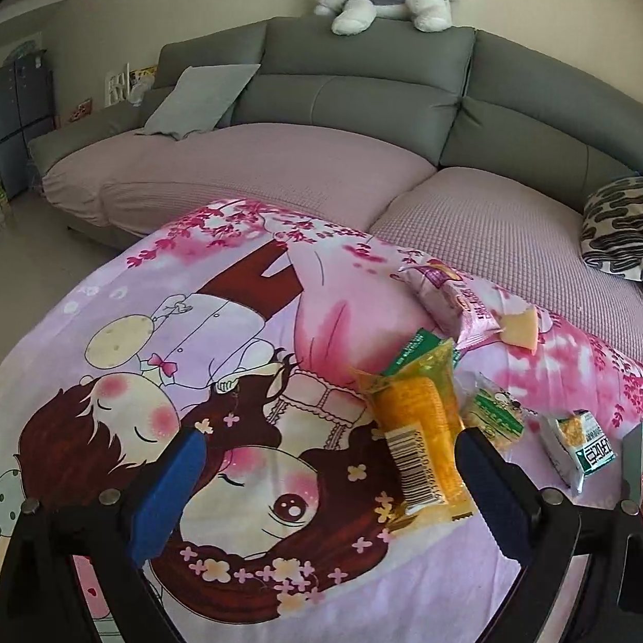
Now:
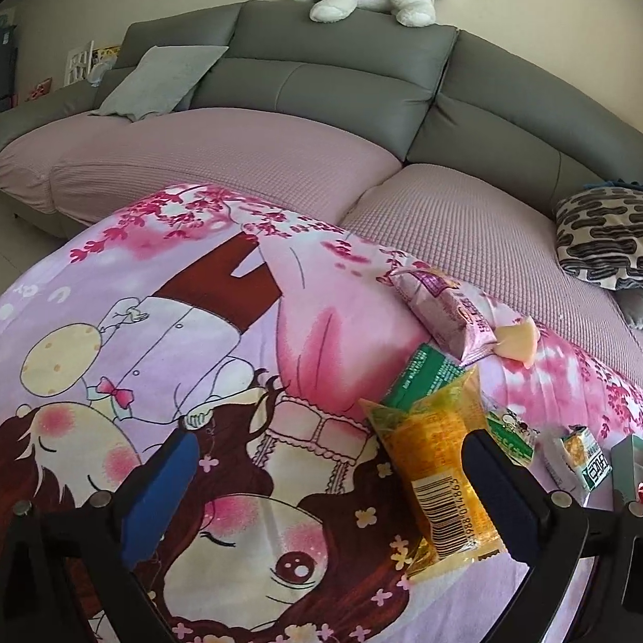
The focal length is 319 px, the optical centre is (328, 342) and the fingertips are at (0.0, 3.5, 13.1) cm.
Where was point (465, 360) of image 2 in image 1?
[462, 343]
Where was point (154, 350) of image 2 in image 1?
[196, 333]
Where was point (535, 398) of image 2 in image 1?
[539, 383]
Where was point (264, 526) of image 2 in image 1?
[269, 472]
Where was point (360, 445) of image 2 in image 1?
[358, 412]
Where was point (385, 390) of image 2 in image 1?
[384, 367]
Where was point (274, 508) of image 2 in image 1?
[279, 458]
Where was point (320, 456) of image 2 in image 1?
[323, 418]
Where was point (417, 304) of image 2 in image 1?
[423, 296]
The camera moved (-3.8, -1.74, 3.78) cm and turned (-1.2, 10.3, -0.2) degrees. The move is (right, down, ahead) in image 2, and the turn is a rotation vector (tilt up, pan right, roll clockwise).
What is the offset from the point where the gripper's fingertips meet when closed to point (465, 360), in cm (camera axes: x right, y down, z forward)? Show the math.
Same point in image 1: (462, 343)
Lens distortion: small
Corrected for the turn = (462, 343) rotated by (1.2, -10.3, 0.2) degrees = (399, 337)
Disparity in x = 399 - 465 = -66 px
Pixels from centre = 399 - 328 = 71 px
Depth = (focal length × move right - pixels from centre × move ahead) / disparity = (319 × (-3.8) - 71 × 3.78) / (-66) = (-1212.2 - 268.38) / (-66) = -1480.58 / (-66) = 22.4 cm
Right of the camera ≈ 10.4 cm
Down from the camera ≈ 1.3 cm
Offset = (right, down, depth) - fingertips = (10.4, 1.3, 22.4) - (0.0, 3.5, 13.1) = (10.4, -2.2, 9.3) cm
If I closed now, would that point be between the fingertips? no
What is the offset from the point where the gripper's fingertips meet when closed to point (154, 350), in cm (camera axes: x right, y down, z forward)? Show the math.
Same point in image 1: (196, 333)
Lens distortion: too large to triangulate
Depth ≈ 17.9 cm
Right of the camera ≈ -10.9 cm
Down from the camera ≈ 0.5 cm
Offset = (right, down, depth) - fingertips = (-10.9, 0.5, 17.9) - (0.0, 3.5, 13.1) = (-10.9, -3.0, 4.8) cm
If I closed now, would that point be between the fingertips? no
